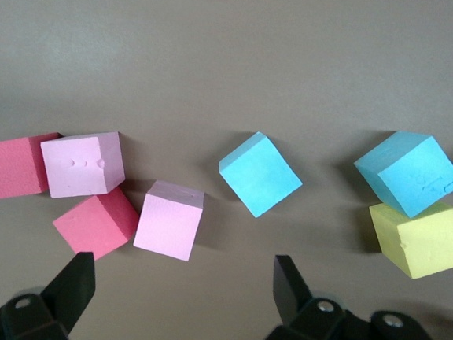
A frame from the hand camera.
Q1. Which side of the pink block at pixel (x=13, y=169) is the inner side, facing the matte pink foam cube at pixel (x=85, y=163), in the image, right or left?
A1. Right

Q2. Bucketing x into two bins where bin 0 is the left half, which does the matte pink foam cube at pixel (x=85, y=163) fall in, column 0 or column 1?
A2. Column 0

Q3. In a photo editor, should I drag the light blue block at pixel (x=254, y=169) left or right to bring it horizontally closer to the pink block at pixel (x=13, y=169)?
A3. Left

